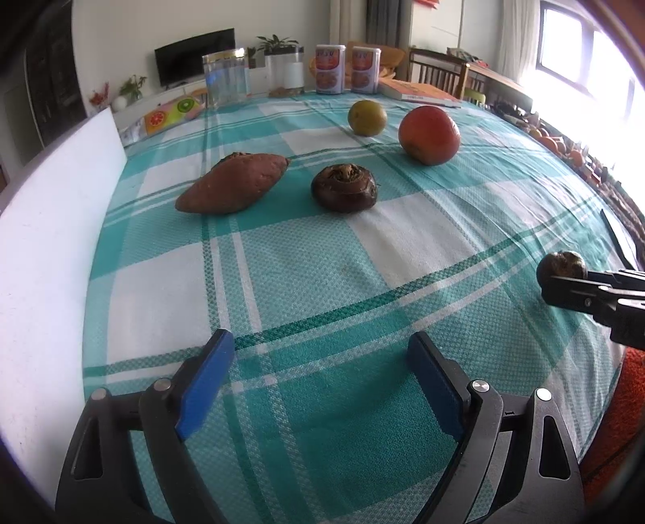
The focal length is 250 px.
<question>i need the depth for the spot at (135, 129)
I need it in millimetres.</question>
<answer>315</answer>
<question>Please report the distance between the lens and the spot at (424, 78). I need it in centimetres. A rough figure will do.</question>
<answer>166</answer>
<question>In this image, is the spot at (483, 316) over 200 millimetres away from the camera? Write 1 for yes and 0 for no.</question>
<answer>0</answer>
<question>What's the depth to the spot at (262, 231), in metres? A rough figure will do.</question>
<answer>0.17</answer>
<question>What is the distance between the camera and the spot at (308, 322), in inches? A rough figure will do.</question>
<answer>5</answer>
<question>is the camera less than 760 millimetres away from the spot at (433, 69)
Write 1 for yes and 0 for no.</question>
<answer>0</answer>
